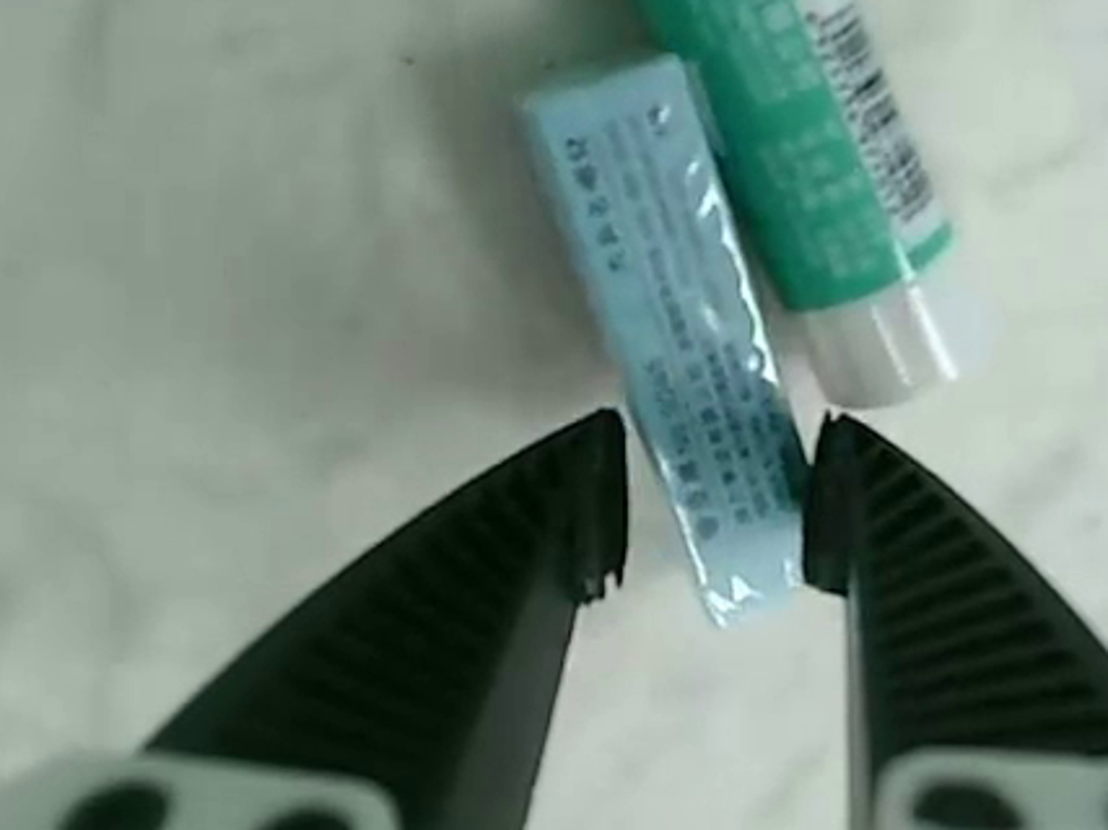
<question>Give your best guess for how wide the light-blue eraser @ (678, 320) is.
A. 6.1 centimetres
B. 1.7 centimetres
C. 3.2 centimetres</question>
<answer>B. 1.7 centimetres</answer>
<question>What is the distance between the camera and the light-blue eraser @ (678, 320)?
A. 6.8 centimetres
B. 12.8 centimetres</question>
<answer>B. 12.8 centimetres</answer>
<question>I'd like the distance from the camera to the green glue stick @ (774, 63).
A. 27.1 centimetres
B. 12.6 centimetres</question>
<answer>B. 12.6 centimetres</answer>
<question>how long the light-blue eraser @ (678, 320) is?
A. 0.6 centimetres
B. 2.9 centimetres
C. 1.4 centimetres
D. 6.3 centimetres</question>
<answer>D. 6.3 centimetres</answer>
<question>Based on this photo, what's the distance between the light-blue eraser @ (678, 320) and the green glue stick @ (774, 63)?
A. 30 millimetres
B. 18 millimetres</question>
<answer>A. 30 millimetres</answer>
